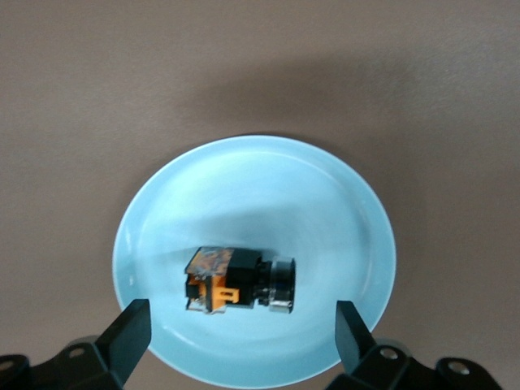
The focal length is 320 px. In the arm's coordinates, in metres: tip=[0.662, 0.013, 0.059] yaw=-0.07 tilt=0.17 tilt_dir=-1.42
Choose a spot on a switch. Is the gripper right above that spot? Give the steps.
Switch: pixel (240, 280)
Spot straight below the gripper: (243, 294)
Error right in the picture ≈ -0.002 m
Error up in the picture ≈ 0.008 m
Picture right, in the arm's axes = (cos(yaw), sin(yaw)) = (cos(-0.07), sin(-0.07)) = (0.998, -0.070)
Picture up, in the arm's axes = (-sin(yaw), cos(yaw)) = (0.070, 0.998)
Move = error right × picture right + error up × picture up = -0.002 × (0.998, -0.070) + 0.008 × (0.070, 0.998) = (-0.001, 0.008) m
Goal = tip + move = (0.662, 0.013) + (-0.001, 0.008) = (0.661, 0.021) m
Distance to move = √((-0.001)² + 0.008²) = 0.008 m
Lined up (within 0.02 m)? 0.008 < 0.02, so yes
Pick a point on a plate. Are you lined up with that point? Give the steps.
Plate: pixel (260, 187)
Spot straight below the gripper: (243, 294)
Error right in the picture ≈ 0.012 m
Error up in the picture ≈ 0.057 m
Picture right, in the arm's axes = (cos(yaw), sin(yaw)) = (cos(-0.07), sin(-0.07)) = (0.998, -0.070)
Picture up, in the arm's axes = (-sin(yaw), cos(yaw)) = (0.070, 0.998)
Move = error right × picture right + error up × picture up = 0.012 × (0.998, -0.070) + 0.057 × (0.070, 0.998) = (0.016, 0.056) m
Goal = tip + move = (0.662, 0.013) + (0.016, 0.056) = (0.678, 0.069) m
Distance to move = √(0.016² + 0.056²) = 0.058 m
Lined up (within 0.02 m)? 0.058 ≥ 0.02, so no
